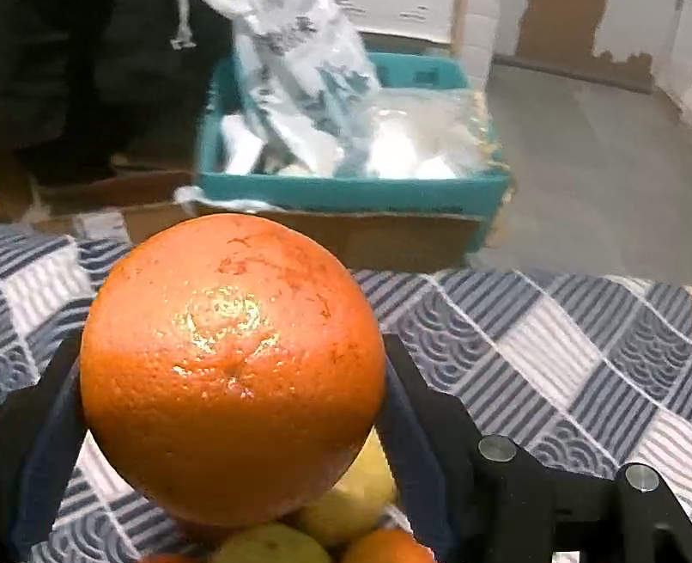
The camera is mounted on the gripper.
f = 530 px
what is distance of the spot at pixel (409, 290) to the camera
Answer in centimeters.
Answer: 41.0
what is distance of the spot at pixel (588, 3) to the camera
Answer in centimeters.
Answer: 140.0
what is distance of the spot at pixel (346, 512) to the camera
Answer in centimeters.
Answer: 27.5
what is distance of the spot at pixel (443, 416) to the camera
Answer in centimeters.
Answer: 8.9
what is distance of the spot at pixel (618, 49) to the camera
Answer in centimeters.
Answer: 150.9
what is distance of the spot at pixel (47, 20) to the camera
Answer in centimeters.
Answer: 48.9
